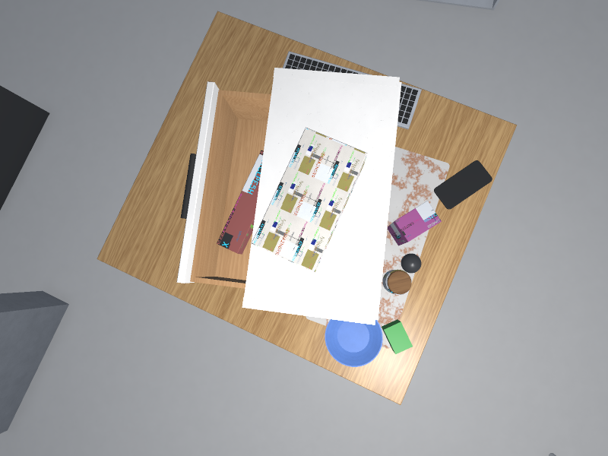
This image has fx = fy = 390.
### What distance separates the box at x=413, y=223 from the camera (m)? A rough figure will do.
1.01 metres

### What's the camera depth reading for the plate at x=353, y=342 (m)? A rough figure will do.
1.14 metres

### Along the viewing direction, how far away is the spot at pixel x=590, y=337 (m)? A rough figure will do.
1.81 metres

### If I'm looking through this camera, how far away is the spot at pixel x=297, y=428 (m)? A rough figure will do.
1.86 metres

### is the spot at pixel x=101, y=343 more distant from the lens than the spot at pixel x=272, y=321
yes

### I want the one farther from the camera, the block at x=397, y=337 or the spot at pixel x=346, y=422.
the spot at pixel x=346, y=422

